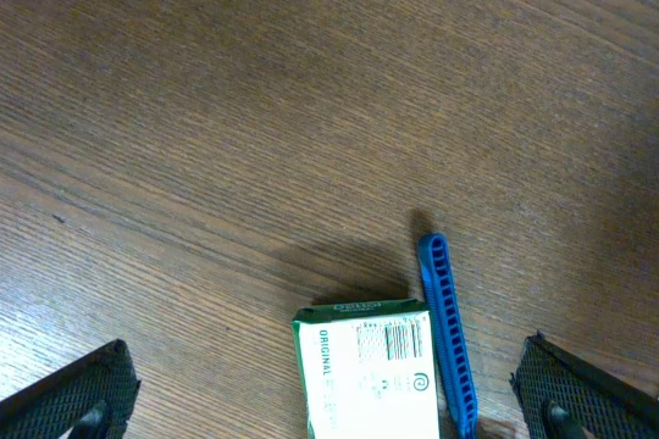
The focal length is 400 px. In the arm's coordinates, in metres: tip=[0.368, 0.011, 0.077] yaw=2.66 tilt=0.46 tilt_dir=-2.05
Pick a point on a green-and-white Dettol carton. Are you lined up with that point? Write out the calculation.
Green-and-white Dettol carton: at (365, 354)
Where the gripper would land: (327, 293)
Error right in the picture ≈ 0.015 m
Error up in the picture ≈ -0.019 m
Picture right, in the arm's axes = (cos(yaw), sin(yaw)) = (cos(2.66), sin(2.66)) = (-0.886, 0.463)
Picture up, in the arm's axes = (-sin(yaw), cos(yaw)) = (-0.463, -0.886)
Move = error right · picture right + error up · picture up = 0.015 · (-0.886, 0.463) + (-0.019) · (-0.463, -0.886) = (-0.004, 0.024) m
Goal = tip + move = (0.368, 0.011) + (-0.004, 0.024) = (0.364, 0.035) m
Length of the move = √((-0.004)² + 0.024²) = 0.024 m
Lined up (within 0.02 m)? 0.024 ≥ 0.02, so no
